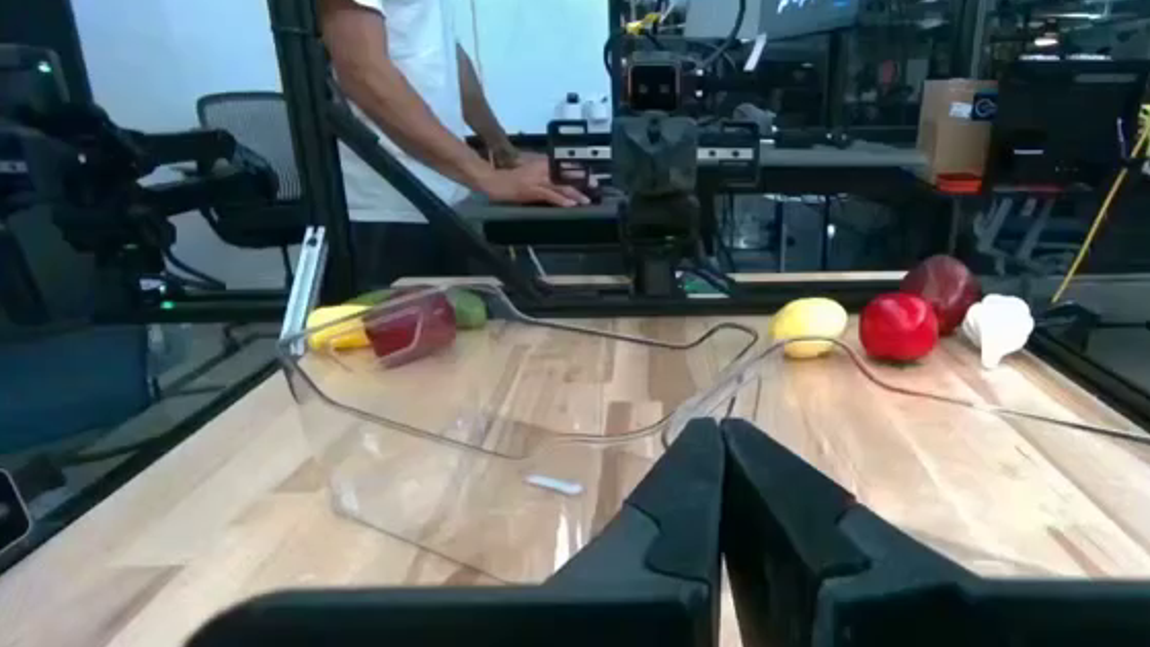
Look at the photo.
[request] If the yellow lemon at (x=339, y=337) stays put and the fruit at (x=896, y=321) is nudged so they touch, which way is the fruit at (x=896, y=321) nudged, left or right, as the camera sees it?
[reply] left
[request] From which side of the photo should a sideways-moving cover start so that the fruit at (x=896, y=321) stays visible longer than the yellow lemon, left or right?
[reply] left
